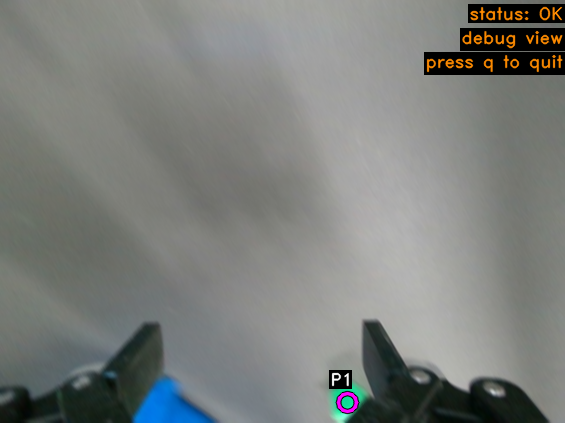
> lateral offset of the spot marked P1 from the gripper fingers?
Estimate: 9 cm to the right.
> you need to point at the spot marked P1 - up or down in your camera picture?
Move the hand down.
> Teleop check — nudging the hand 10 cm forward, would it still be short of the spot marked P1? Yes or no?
Yes.
